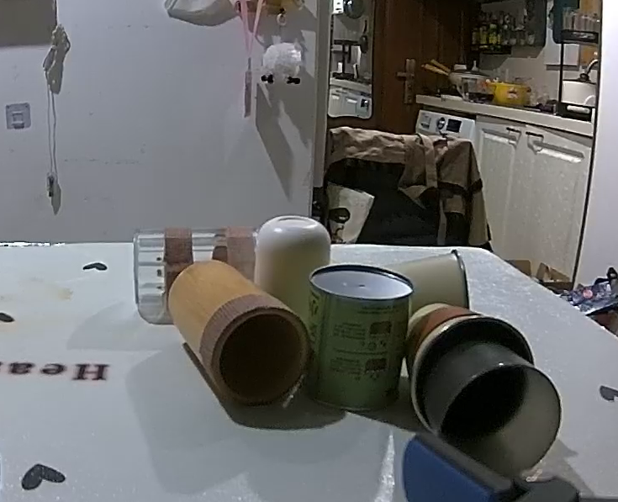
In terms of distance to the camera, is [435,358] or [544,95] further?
[544,95]

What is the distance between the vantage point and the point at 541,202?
2273 mm

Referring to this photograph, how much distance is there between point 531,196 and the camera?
2340 mm

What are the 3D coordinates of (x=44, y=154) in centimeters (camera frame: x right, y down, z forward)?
(-57.2, -21.8, 126.5)

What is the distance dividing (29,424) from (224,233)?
25.9cm

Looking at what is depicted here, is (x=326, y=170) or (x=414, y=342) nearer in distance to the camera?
(x=414, y=342)

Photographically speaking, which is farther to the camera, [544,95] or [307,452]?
[544,95]

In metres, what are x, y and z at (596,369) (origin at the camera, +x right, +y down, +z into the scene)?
(0.257, 0.099, 0.503)

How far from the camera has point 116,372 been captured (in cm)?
44.1

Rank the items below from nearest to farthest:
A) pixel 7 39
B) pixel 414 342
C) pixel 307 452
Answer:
pixel 307 452, pixel 414 342, pixel 7 39

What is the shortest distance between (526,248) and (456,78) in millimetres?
1185

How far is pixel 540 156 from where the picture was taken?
2.270 meters

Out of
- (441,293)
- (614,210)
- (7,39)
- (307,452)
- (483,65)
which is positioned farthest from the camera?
(483,65)

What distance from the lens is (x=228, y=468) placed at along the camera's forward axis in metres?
0.343

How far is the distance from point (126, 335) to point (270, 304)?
0.558 ft

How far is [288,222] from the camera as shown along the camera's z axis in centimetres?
49.7

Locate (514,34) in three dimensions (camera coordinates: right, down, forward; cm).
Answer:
(114.8, -117.0, 314.3)

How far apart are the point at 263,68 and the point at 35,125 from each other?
1.676ft

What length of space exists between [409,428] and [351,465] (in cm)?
6.1

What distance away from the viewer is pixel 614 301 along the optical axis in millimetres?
1768

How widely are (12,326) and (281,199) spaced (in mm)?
949

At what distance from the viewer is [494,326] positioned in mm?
375

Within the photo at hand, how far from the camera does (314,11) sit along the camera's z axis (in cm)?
130.9
